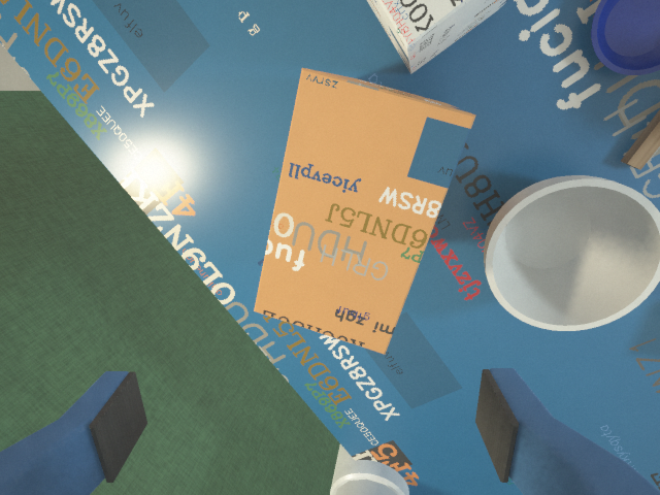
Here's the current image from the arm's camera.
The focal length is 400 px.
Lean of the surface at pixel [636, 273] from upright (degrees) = 7
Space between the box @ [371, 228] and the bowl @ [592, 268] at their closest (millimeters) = 54
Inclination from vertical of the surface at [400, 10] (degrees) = 90
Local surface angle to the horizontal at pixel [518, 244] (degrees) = 0
